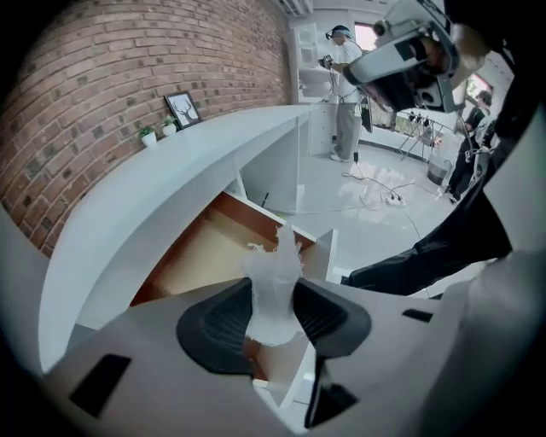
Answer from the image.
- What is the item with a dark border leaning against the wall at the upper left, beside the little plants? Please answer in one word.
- Frame
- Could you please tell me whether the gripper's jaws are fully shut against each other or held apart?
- The jaws are held apart, with a white, ragged-edged item between them.
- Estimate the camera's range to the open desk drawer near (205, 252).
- about 28.7cm
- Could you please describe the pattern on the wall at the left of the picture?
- The wall has a brick pattern in reddish-brown tones with lighter joints.
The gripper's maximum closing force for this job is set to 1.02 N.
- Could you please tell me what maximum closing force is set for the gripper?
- The maximum closing force is set to 1.02 N.
